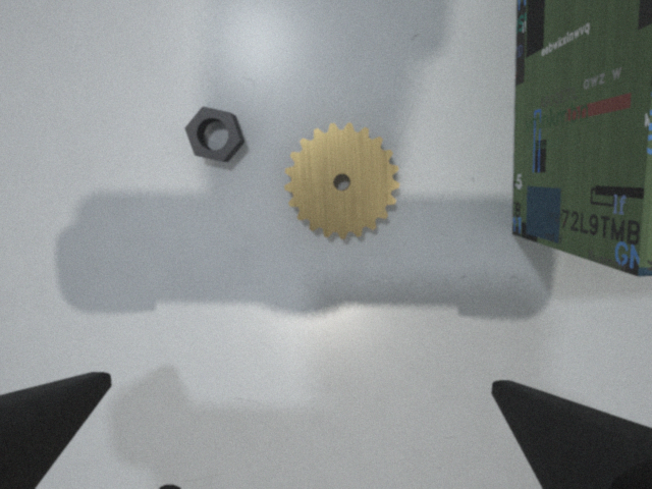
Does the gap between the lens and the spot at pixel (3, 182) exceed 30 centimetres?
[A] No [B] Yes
A
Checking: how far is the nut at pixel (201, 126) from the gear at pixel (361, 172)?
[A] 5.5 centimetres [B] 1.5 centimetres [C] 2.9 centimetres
A
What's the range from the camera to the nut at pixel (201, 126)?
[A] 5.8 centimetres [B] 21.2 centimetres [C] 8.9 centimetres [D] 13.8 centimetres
D
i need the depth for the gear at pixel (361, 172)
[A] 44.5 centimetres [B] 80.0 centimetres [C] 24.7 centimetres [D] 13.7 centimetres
D
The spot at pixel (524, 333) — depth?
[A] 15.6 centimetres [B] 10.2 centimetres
A
